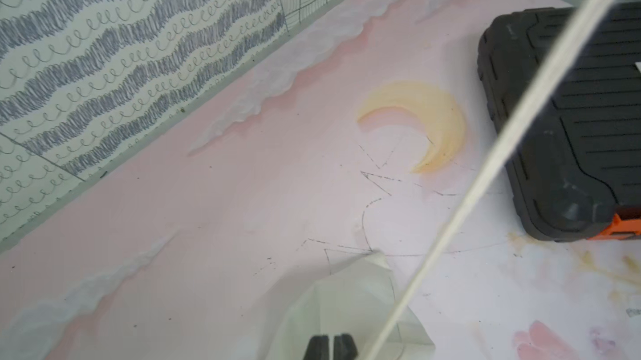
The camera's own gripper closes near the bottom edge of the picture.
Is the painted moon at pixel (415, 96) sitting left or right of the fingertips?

To reach the painted moon at pixel (415, 96), the hand has to go right.

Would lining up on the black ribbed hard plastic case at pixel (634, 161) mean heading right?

yes

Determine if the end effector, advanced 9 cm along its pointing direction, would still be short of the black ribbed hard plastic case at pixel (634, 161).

yes

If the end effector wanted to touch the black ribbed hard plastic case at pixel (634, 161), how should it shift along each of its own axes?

The hand-frame displacement from the fingertips to the black ribbed hard plastic case at pixel (634, 161) is 0.293 m right, 0.025 m down and 0.204 m forward.

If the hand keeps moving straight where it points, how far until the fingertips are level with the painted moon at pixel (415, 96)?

The along-axis distance from the fingertips to the painted moon at pixel (415, 96) works out to 0.392 m.

